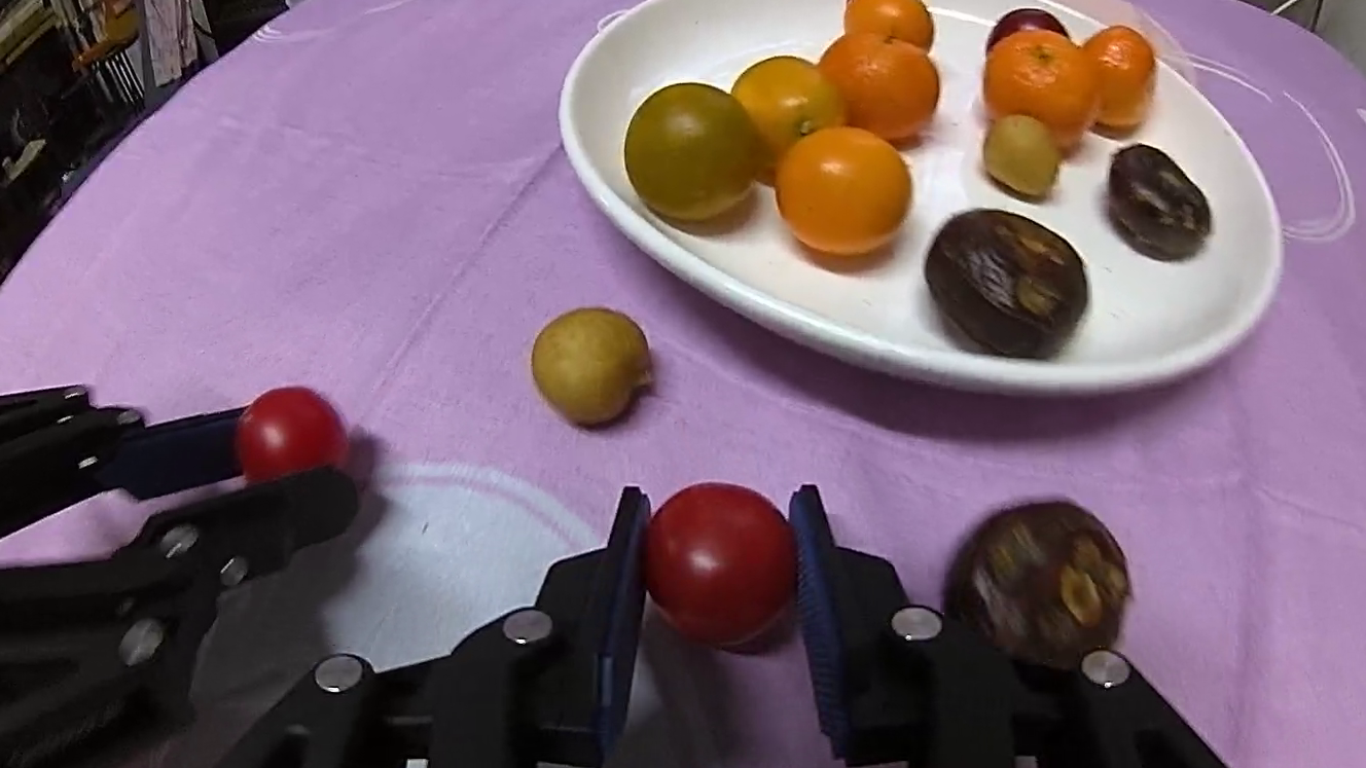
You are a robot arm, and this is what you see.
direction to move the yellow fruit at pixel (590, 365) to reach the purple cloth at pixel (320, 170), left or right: left
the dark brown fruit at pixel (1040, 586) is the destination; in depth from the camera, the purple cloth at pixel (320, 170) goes closer
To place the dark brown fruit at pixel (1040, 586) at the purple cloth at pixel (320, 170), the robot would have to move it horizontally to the left in the image.
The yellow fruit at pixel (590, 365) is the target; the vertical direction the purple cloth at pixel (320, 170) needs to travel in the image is down.
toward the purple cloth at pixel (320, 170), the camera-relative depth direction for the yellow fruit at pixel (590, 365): farther
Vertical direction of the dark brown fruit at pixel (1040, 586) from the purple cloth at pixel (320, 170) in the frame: down
